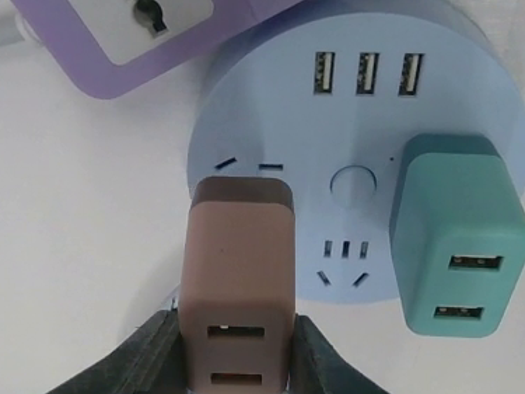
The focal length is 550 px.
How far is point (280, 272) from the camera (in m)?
0.12
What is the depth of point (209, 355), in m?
0.11
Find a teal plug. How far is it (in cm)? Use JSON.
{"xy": [461, 227], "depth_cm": 13.1}
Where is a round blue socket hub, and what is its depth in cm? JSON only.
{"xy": [317, 100], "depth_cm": 16.0}
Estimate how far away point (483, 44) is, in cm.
15.0
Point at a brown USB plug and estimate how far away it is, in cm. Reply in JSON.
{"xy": [237, 296], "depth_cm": 12.0}
